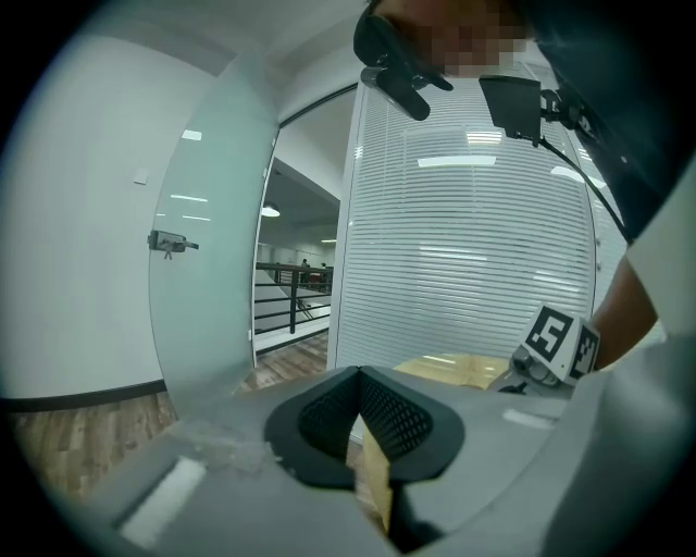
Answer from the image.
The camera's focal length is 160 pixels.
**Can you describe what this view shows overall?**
A fisheye view shows an indoor room with white walls, a wood-look floor and a wall of white horizontal blinds, with black gripper fingers in the foreground. A doorway leads out to an area with dark railings. A person with a blurred face leans in from the upper right, near a white object with black marker patterns.

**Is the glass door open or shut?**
The glass door is standing open.

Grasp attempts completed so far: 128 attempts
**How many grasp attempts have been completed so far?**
128 attempts have been completed so far.

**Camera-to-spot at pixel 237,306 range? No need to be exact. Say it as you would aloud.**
one hundred nine centimetres

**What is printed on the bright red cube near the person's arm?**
The cube-like object near the arm is white rather than red, and it has black square marker patterns on it.

